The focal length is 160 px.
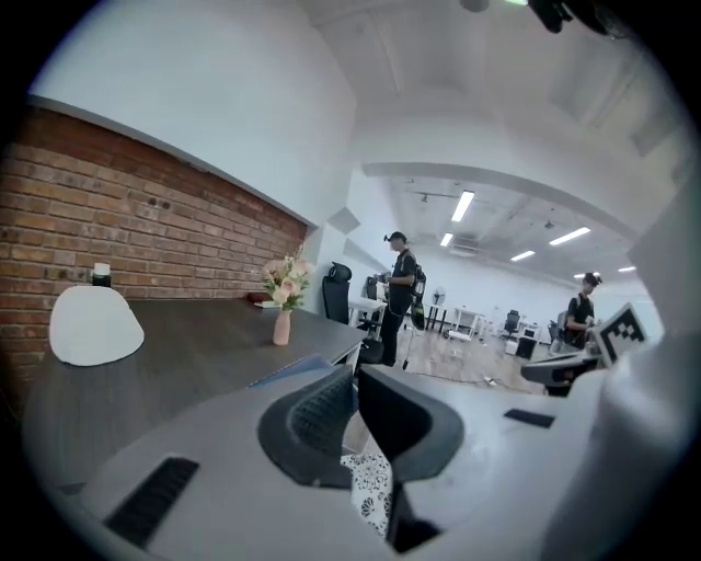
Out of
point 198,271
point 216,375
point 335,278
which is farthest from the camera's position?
point 335,278

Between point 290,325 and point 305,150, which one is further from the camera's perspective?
point 305,150

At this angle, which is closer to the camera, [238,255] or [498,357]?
[238,255]

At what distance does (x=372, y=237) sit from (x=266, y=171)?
212.9 centimetres

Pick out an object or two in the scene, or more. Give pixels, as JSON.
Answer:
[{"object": "patterned cloth", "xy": [371, 493]}]

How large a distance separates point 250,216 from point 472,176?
1.860 meters

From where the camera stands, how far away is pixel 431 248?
522.2 centimetres

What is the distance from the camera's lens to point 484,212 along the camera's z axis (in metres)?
3.004

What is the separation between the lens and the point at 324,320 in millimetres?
1020

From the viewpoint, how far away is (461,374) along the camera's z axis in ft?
6.647

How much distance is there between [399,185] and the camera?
3.024 metres

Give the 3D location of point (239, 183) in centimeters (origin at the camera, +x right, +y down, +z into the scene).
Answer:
(-63.0, -54.7, 74.4)

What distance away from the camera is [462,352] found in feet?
9.595

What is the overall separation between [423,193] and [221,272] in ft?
11.987

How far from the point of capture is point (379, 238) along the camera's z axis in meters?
3.068

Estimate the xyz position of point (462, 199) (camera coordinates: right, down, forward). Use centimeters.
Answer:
(201.5, -147.1, 249.6)

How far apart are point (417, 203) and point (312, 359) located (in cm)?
406.8

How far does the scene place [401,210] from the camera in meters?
4.112
